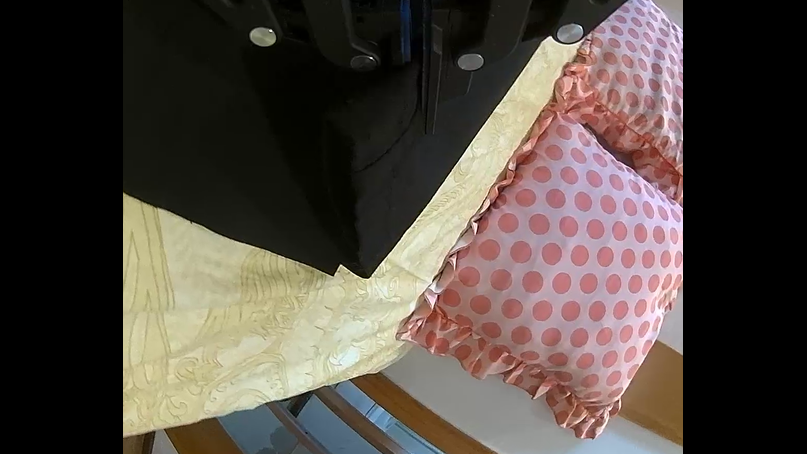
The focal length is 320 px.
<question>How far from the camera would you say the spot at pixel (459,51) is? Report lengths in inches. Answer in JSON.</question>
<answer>{"result_in": 2.8}</answer>
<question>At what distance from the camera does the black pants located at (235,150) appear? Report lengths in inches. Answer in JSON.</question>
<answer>{"result_in": 4.2}</answer>
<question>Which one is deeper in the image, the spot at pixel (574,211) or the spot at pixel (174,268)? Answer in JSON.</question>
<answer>{"result": "spot at pixel (574,211)"}</answer>
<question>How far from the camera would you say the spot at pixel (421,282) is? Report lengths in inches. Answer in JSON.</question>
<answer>{"result_in": 14.7}</answer>
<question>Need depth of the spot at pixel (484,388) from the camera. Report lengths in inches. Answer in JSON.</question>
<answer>{"result_in": 21.6}</answer>
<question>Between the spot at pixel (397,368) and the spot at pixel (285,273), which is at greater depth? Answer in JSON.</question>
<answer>{"result": "spot at pixel (397,368)"}</answer>
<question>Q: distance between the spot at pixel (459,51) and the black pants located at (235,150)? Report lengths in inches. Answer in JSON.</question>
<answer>{"result_in": 3.4}</answer>
